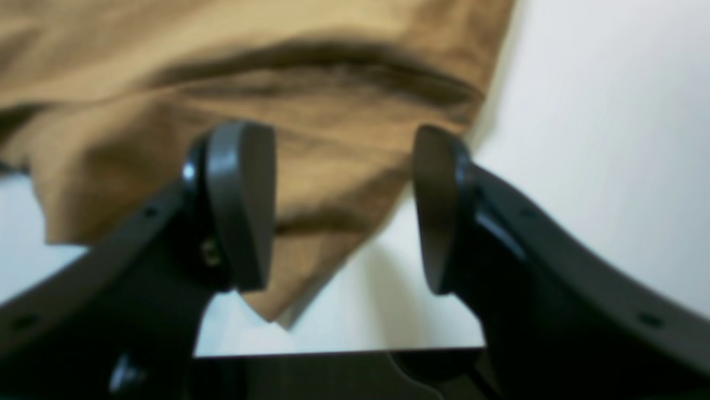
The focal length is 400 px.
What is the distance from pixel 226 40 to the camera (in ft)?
0.482

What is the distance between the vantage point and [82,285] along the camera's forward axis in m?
0.060

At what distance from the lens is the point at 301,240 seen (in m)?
0.159

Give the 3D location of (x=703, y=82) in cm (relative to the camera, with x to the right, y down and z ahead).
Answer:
(15.9, -5.4, 18.2)

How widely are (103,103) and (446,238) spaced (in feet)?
0.441

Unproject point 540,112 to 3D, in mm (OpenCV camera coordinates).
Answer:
(80, -38, 171)

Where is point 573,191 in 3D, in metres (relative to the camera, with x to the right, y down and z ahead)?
(0.095, -0.004, 0.176)

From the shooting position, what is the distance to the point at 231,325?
0.530 feet

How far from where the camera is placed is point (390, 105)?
0.530 feet

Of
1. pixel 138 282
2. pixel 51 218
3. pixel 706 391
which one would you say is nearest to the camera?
pixel 706 391

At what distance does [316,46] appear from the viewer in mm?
151

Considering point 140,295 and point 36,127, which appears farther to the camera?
point 36,127

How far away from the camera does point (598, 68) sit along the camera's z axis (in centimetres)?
17.4

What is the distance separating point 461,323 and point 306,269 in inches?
2.79

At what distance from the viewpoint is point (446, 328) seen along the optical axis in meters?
0.174

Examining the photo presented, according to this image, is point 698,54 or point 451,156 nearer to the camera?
point 451,156

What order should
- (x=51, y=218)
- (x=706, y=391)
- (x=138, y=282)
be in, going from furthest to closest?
(x=51, y=218)
(x=138, y=282)
(x=706, y=391)

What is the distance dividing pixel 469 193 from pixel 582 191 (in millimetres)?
121

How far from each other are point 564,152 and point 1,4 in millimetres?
231

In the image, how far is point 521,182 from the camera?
0.566ft

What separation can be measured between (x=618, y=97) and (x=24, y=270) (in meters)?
0.256

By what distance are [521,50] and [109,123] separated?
0.167 metres

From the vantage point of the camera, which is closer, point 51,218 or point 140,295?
point 140,295
